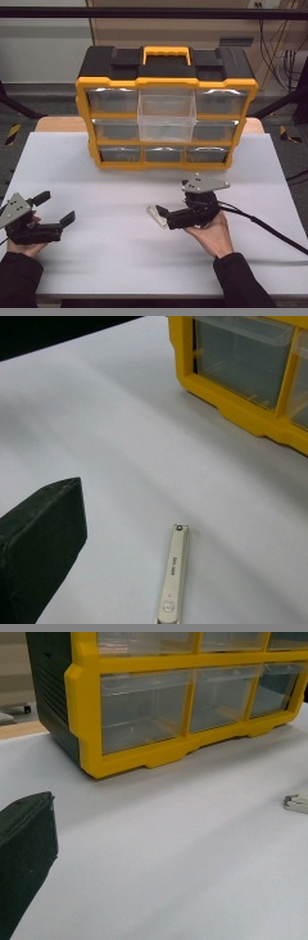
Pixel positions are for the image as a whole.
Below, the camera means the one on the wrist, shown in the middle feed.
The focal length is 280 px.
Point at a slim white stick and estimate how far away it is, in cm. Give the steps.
Position in the image: (173, 584)
Endpoints: (164, 573), (185, 576)
Size in pixels = sqrt((185 - 164)**2 + (576 - 573)**2) = 21 px
Actual size ~ 1.3 cm
Distance = focal length * actual size / size in pixels = 280 * 1.3 / 21 = 17.3 cm
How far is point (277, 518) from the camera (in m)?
0.216
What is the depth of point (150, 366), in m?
0.392
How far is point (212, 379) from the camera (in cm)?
30.6
